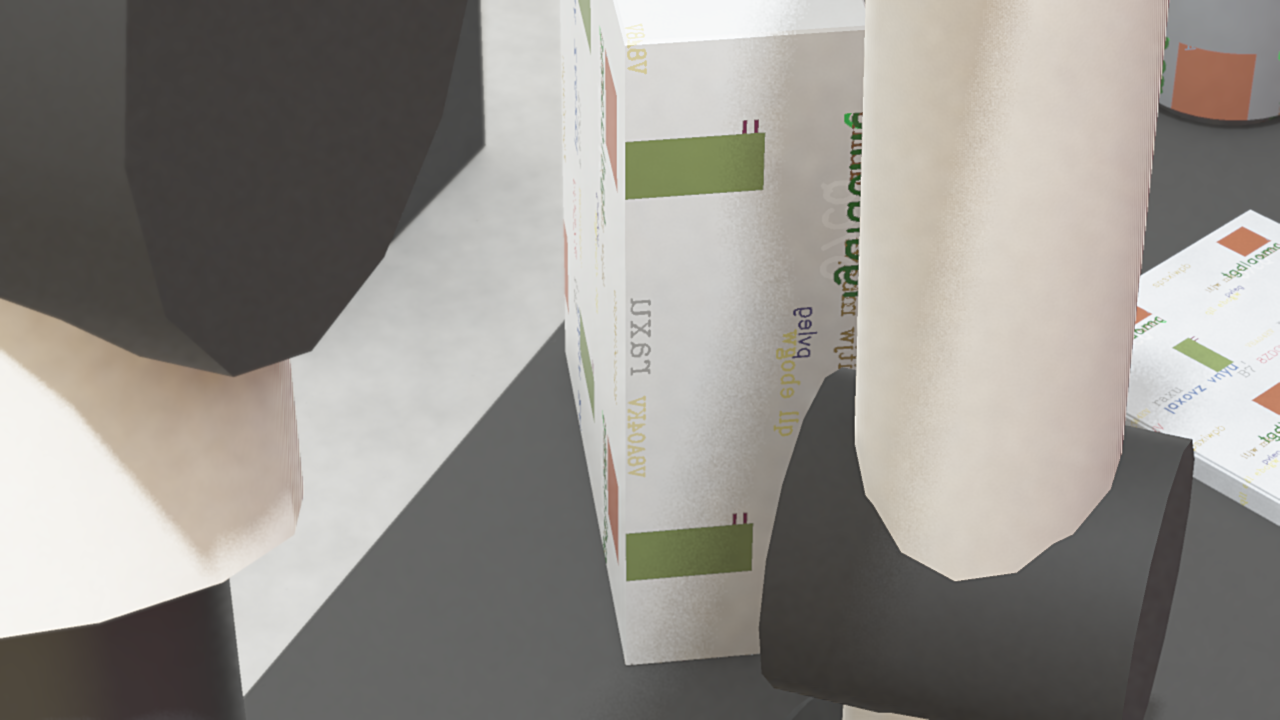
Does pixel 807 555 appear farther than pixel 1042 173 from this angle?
Yes

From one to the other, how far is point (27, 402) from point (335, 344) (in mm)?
2307

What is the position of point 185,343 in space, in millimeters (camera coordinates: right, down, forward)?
(-43, -2, 277)

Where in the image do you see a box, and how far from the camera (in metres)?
(704, 286), 0.803 metres

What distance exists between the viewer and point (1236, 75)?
111.1 cm

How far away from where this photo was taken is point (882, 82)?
0.632m

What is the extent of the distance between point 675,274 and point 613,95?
2.01 inches

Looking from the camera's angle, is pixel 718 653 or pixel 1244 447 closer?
pixel 718 653

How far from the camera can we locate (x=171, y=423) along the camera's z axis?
29.2 cm

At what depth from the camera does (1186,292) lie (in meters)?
1.023

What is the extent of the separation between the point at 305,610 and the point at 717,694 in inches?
57.25

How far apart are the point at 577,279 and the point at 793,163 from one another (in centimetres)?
17.2

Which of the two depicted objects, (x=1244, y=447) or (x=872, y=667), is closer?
(x=872, y=667)

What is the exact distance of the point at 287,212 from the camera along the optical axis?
0.290 meters

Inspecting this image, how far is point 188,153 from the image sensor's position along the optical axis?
0.872 feet

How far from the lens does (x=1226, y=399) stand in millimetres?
973

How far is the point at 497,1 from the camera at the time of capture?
10.102 ft

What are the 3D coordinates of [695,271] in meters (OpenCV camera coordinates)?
(0.015, -0.024, 0.799)
